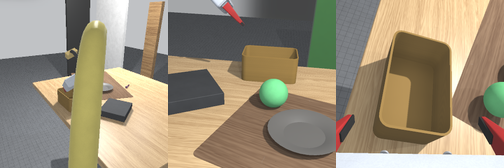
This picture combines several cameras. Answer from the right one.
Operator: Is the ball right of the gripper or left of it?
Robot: right
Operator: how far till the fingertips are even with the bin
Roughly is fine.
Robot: 7 inches forward.
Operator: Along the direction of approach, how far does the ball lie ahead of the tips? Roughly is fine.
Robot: Approx. 6 inches.
